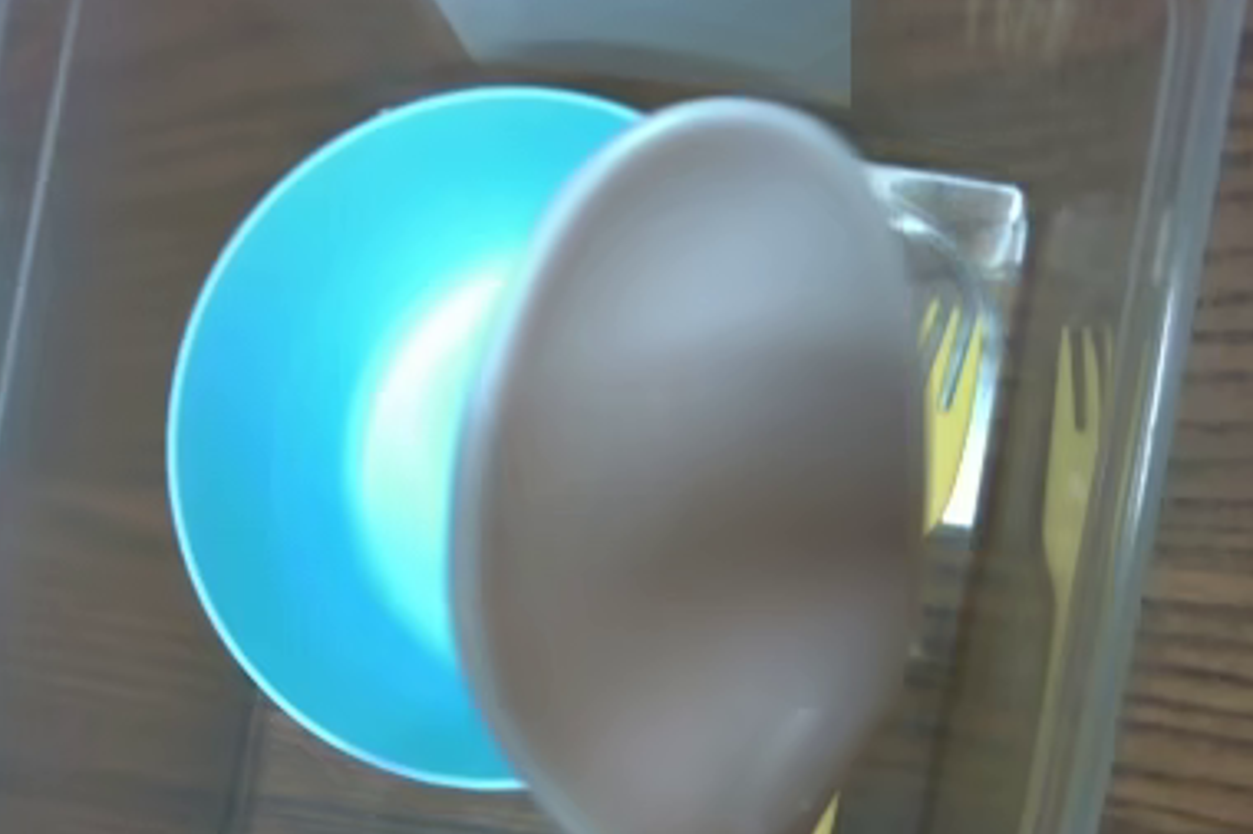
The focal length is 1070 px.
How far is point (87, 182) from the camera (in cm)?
18.6
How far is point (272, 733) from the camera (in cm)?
26.0
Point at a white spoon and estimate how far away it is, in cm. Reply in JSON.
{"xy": [687, 469], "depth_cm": 8.9}
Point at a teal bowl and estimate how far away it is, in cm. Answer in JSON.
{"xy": [351, 295], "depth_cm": 21.0}
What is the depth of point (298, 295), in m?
0.201
